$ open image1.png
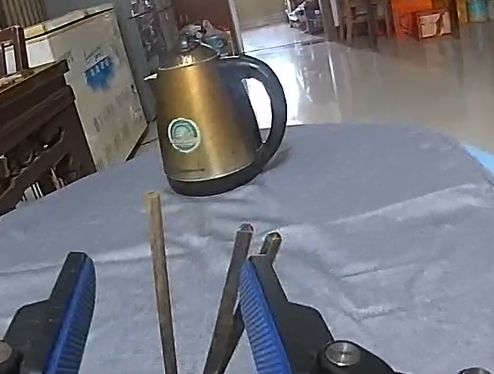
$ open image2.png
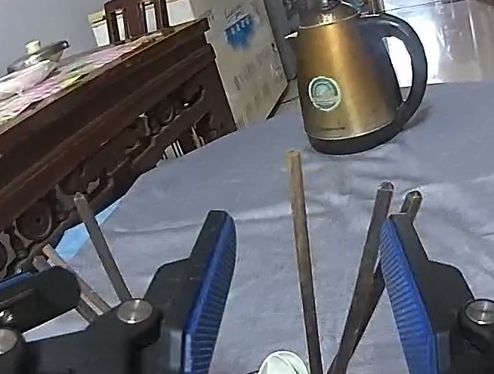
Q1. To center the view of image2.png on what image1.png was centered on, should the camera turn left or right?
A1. right

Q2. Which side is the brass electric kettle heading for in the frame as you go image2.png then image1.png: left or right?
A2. left

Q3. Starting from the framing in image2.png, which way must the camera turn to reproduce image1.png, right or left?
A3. right

